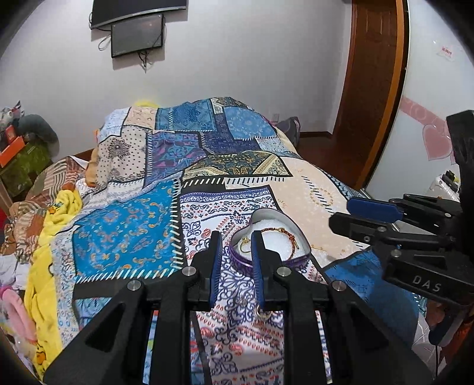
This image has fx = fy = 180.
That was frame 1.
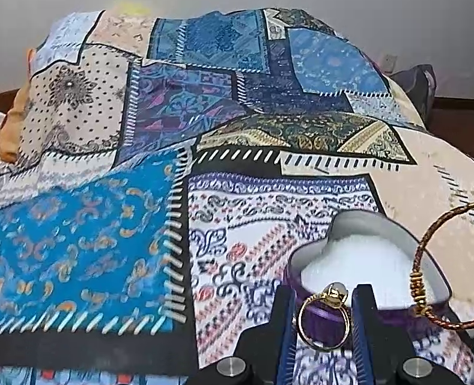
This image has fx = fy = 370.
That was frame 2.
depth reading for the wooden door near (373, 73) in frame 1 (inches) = 43.8
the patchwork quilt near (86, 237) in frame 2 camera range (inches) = 10.8
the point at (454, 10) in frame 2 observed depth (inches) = 57.9
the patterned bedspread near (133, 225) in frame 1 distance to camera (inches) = 10.1
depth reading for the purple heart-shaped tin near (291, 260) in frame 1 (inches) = 7.5
